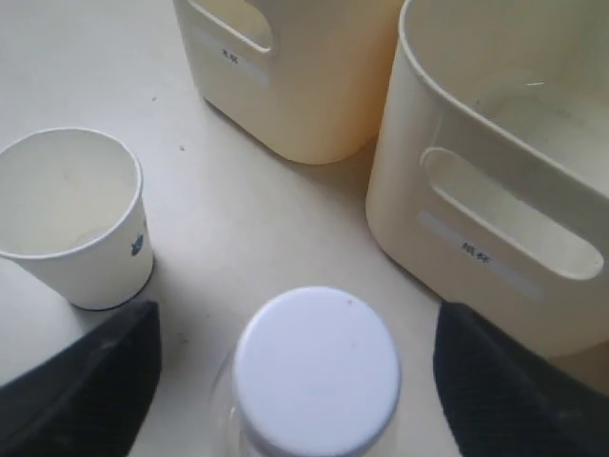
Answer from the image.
Is the spot at pixel column 259, row 419 nearer to the point the photo was taken from than the spot at pixel column 328, row 157? Return JSON.
=> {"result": true}
I need to know if the spot at pixel column 423, row 49 is closer than 10 cm to the camera. Return JSON.
=> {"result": false}
Check whether the camera can see a white cap. Return JSON.
=> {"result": true}
